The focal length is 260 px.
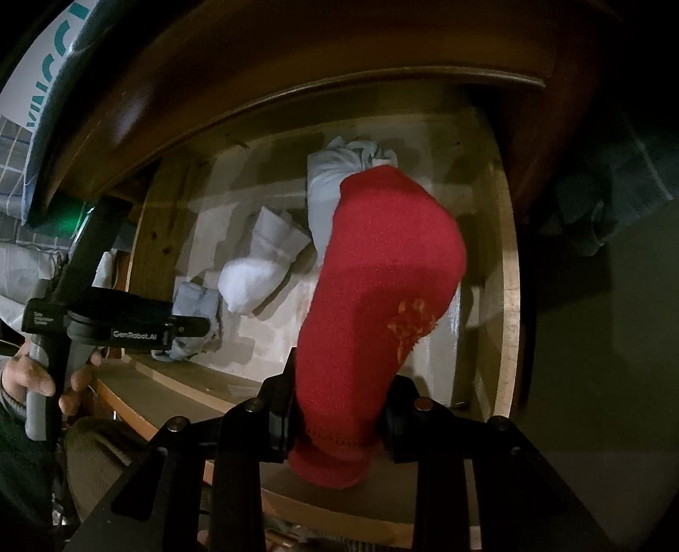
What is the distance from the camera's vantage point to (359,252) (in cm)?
8.0

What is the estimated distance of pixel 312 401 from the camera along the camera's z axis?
8.2 cm

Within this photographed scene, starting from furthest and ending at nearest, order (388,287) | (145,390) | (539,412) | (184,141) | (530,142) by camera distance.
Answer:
(539,412) > (145,390) > (184,141) > (530,142) > (388,287)

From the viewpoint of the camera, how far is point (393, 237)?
3.09 inches

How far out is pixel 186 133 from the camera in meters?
0.120

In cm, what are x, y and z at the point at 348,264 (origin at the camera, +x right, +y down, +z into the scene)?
(0.3, -0.7, 8.1)

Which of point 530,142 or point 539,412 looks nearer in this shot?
point 530,142

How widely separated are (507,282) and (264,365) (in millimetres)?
211

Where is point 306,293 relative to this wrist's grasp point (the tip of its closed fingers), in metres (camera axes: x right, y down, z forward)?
(-0.030, -0.032, 0.101)

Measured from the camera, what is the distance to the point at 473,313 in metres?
0.183

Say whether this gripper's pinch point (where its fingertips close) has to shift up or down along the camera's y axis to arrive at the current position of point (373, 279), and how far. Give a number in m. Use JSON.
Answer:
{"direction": "up", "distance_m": 0.039}

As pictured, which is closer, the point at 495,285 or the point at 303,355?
the point at 303,355

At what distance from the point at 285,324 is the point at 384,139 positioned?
205mm

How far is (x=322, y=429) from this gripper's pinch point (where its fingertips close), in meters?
0.049

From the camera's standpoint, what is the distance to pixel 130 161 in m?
0.138

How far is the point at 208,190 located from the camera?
0.297 m

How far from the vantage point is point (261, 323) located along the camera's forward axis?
241 millimetres

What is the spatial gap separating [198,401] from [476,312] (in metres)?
0.228

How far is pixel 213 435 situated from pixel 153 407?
116mm

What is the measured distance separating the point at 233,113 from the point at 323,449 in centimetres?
16.4

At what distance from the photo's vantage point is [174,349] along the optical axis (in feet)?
0.758

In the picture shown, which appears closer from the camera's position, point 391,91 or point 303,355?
point 303,355

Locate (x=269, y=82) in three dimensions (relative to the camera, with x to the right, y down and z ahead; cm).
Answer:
(-3.1, -9.3, 8.8)

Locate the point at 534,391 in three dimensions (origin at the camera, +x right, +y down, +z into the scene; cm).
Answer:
(26.3, 13.9, 25.6)

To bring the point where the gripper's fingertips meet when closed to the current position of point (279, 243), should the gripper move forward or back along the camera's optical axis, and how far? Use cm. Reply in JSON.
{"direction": "forward", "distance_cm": 7.5}

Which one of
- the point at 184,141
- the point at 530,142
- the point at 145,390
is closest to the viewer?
the point at 530,142

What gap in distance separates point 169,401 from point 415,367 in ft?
0.635
